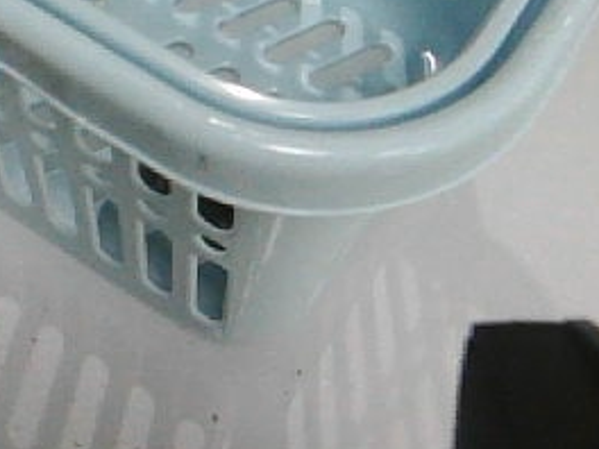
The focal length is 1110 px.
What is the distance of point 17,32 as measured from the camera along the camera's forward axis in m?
0.22

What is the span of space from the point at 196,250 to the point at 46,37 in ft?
0.35

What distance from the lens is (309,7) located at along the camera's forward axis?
459mm

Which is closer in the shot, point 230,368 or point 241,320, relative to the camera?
point 241,320

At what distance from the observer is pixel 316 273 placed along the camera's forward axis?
338mm

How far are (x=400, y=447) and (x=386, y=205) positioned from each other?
0.18 metres

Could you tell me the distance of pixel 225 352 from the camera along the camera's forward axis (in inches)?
15.47

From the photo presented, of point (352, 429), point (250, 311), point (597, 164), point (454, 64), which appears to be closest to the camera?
point (454, 64)

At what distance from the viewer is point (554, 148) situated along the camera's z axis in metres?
0.45

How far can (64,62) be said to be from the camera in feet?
0.72

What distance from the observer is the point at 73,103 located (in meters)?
0.23

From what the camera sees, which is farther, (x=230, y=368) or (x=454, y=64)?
(x=230, y=368)

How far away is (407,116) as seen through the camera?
0.22 meters

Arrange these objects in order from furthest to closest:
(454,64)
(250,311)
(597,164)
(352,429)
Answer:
(597,164), (352,429), (250,311), (454,64)

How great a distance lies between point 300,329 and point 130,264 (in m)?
0.07

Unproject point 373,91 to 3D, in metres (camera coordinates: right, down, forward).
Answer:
(0.029, -0.052, 0.442)

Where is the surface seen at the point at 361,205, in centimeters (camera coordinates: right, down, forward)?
(1.2, -0.4, 22.5)

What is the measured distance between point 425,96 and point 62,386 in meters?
0.20

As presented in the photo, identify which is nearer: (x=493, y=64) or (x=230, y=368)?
(x=493, y=64)

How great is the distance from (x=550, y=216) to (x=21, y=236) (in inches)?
7.79

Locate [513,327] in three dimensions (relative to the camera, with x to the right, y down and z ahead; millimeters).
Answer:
(20, 9, 110)

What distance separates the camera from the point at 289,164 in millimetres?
215

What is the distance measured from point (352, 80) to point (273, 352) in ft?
0.38
